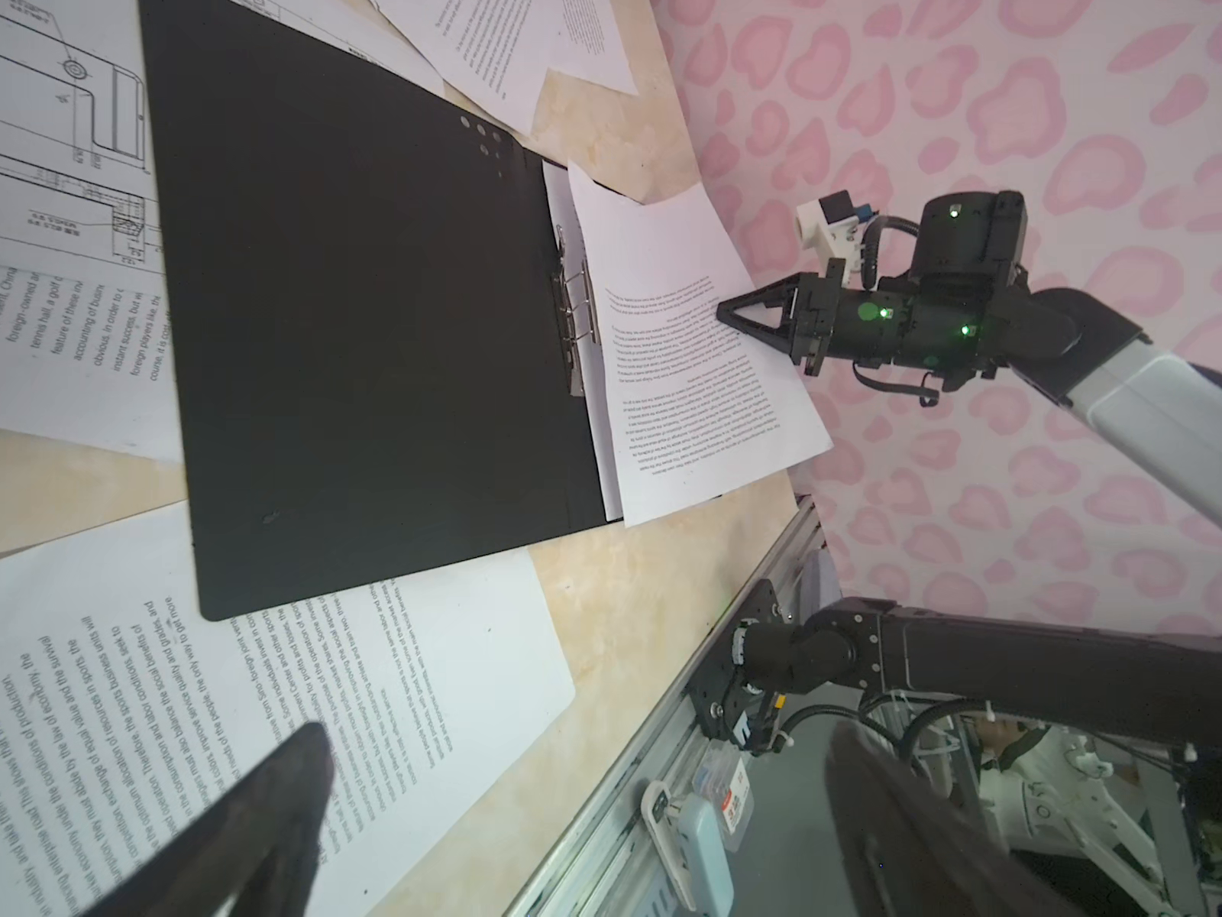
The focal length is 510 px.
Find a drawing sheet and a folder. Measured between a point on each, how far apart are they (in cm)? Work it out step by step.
Drawing sheet: pixel (9, 348), depth: about 20.1 cm
Folder: pixel (386, 434), depth: about 30.4 cm
Difference across the image: about 11.4 cm
Depth difference = 30.4 - 20.1 = 10.3 cm
Total distance = sqrt(difference across the image^2 + depth difference^2) = sqrt(11.4^2 + 10.3^2) = 15.4 cm
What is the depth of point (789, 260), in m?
0.700
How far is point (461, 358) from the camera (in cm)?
35.1
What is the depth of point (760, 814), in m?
0.501
